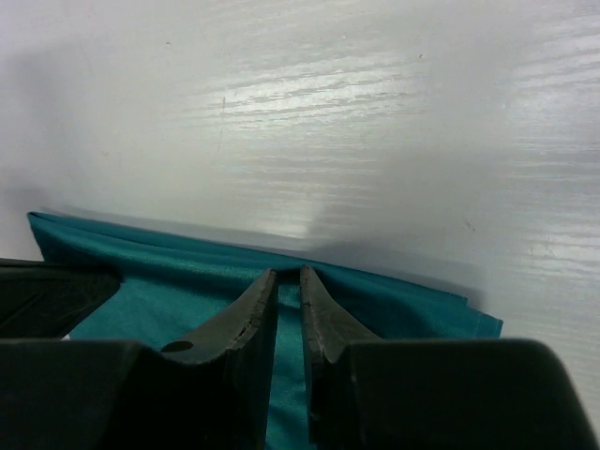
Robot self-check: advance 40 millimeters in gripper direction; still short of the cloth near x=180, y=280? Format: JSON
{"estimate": false}
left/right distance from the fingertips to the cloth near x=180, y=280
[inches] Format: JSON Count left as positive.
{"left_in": 2.3}
